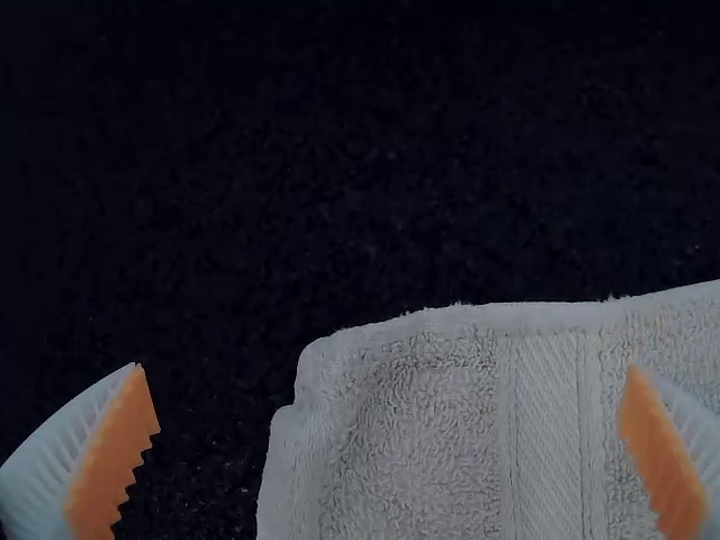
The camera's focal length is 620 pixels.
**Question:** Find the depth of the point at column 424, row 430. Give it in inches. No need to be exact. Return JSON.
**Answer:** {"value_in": 6}

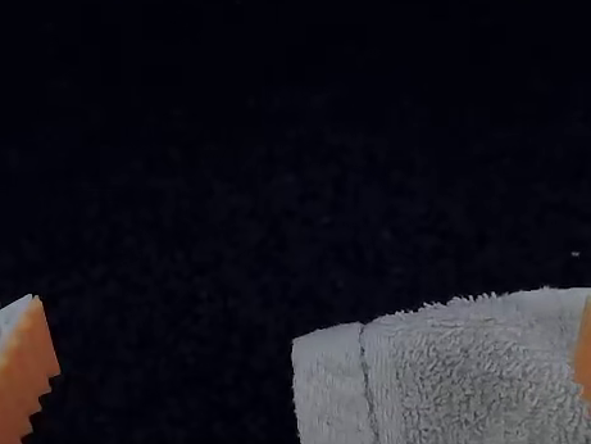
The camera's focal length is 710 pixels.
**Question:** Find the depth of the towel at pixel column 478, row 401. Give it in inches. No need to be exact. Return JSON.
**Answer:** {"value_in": 7}

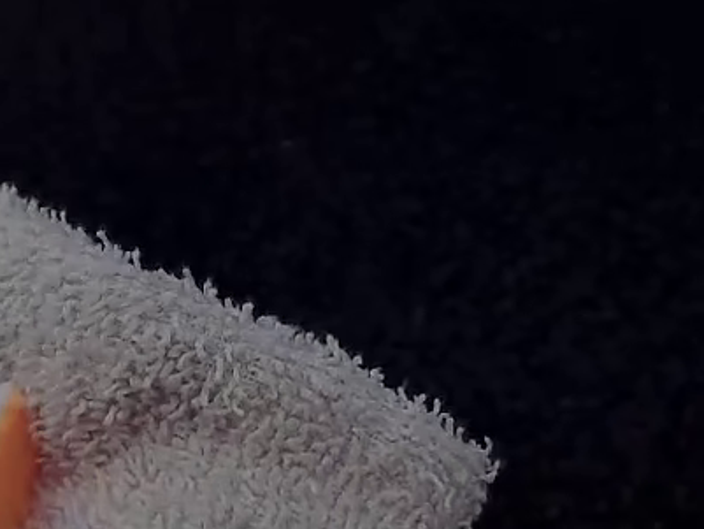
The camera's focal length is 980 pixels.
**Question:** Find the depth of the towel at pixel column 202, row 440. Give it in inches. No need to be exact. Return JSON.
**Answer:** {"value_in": 5}

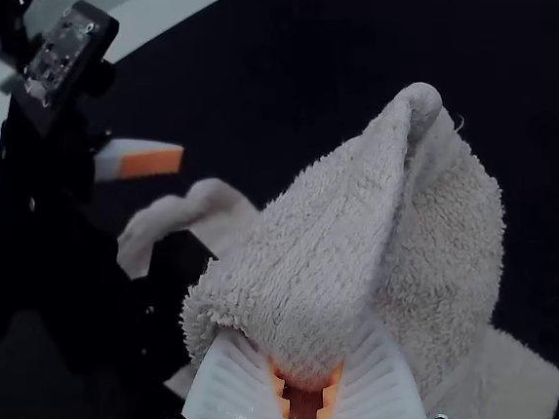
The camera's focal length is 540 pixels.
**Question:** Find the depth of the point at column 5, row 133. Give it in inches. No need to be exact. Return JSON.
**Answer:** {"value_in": 7}

